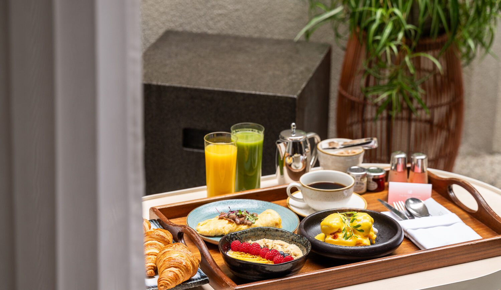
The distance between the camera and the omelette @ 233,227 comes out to 5.3 ft.
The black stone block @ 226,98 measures 1.5 ft across.
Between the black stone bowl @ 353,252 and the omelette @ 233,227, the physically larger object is the black stone bowl.
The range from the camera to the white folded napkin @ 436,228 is 5.4 ft.
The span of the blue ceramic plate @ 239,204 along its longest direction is 0.7 ft.
